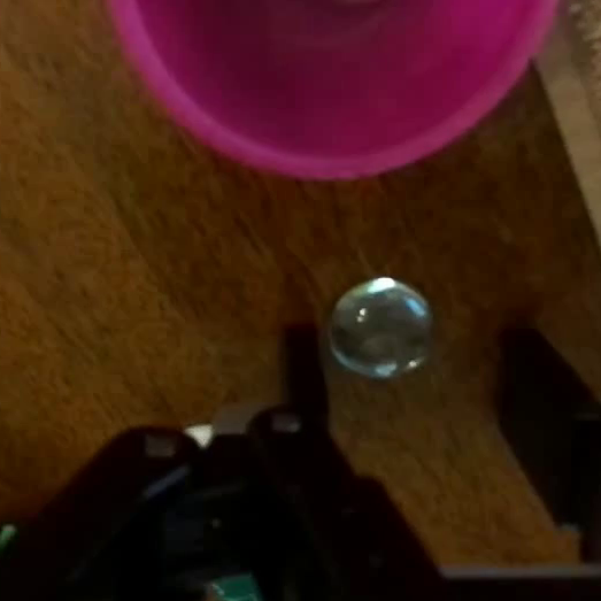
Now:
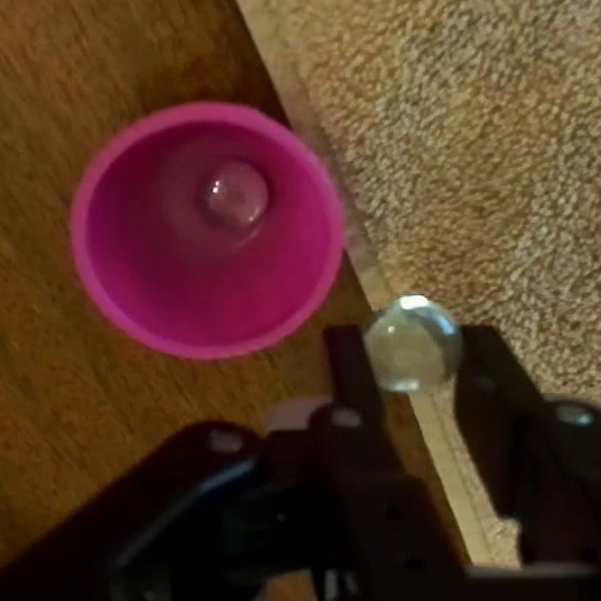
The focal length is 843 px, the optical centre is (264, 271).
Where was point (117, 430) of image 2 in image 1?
[154, 300]
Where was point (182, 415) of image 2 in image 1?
[249, 273]
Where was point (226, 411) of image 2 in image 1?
[315, 264]
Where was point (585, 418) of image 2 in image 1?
on the gripper
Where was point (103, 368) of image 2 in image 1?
[129, 199]
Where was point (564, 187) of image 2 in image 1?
out of view
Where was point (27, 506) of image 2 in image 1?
[27, 423]
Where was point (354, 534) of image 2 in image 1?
on the gripper
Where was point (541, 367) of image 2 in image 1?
out of view
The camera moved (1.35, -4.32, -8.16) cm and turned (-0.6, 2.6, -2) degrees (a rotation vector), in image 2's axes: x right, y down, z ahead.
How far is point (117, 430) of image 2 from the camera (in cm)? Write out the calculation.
Match in image 1: (154, 300)
Lens distortion: small
Corrected for the turn = (154, 300) rotated by (0.6, -2.6, 2) degrees = (114, 287)
Parallax in y = 287 - 430 = -143 px
Pixels from centre = 287 - 271 = 16 px
Depth = (focal length × move down - pixels from centre × move ahead) / parallax = (843 × (-4.32) - 16 × (-8.16)) / (-143) = (-3641.76 - (-130.56)) / (-143) = -3511.2 / (-143) = 24.6 cm
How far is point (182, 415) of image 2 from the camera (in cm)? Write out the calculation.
Match in image 1: (249, 273)
Lens distortion: small
Corrected for the turn = (249, 273) rotated by (0.6, -2.6, 2) degrees = (211, 263)
Parallax in y = 263 - 415 = -152 px
Pixels from centre = 263 - 271 = -8 px
Depth = (focal length × move down - pixels from centre × move ahead) / parallax = (843 × (-4.32) - (-8) × (-8.16)) / (-152) = (-3641.76 - 65.28) / (-152) = -3707.04 / (-152) = 24.4 cm
